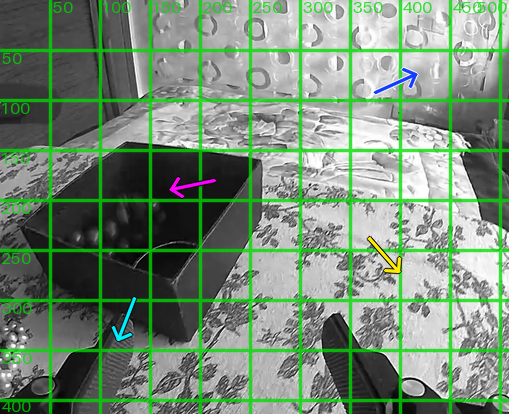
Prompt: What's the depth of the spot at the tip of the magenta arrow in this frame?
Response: around 279mm

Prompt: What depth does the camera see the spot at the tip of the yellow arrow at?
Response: around 231mm

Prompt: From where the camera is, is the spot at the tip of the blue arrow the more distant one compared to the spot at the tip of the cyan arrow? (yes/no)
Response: yes

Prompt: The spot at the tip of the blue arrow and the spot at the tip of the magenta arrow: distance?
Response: around 1920mm

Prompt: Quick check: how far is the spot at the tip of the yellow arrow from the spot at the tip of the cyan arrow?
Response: around 205mm

